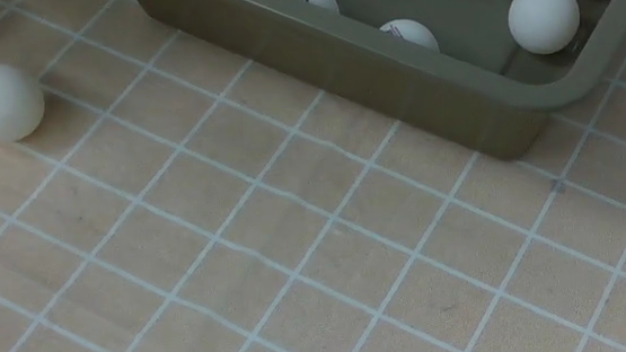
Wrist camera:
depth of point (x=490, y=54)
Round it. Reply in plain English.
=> Along the camera's viewing axis, point (x=490, y=54) is 59 centimeters out.
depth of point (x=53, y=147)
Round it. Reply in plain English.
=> Along the camera's viewing axis, point (x=53, y=147) is 58 centimeters out.
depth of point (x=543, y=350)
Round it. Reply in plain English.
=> Along the camera's viewing axis, point (x=543, y=350) is 49 centimeters out.
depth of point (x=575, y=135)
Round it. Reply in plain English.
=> Along the camera's viewing axis, point (x=575, y=135) is 56 centimeters out.
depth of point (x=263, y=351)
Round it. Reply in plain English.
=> Along the camera's viewing axis, point (x=263, y=351) is 50 centimeters out.
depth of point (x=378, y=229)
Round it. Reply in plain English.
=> Along the camera's viewing axis, point (x=378, y=229) is 53 centimeters out.
